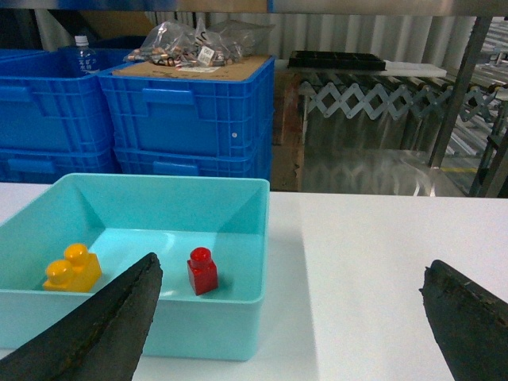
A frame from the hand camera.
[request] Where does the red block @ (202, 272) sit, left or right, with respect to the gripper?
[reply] left
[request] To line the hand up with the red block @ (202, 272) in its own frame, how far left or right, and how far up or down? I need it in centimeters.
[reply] left by 8.0 centimeters / down by 20.5 centimeters
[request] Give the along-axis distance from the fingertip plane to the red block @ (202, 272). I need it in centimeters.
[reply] 21.6 centimeters
